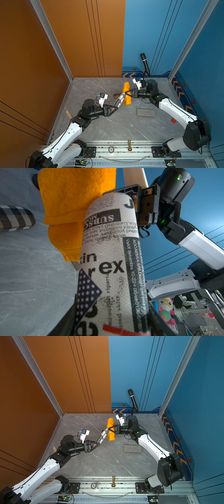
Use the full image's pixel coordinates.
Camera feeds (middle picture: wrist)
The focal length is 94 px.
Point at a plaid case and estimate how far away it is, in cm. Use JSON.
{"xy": [7, 217], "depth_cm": 24.2}
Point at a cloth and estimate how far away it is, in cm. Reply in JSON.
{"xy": [71, 197], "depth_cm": 13.6}
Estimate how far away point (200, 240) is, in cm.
26.8
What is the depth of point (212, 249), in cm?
27.7
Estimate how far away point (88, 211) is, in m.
0.11
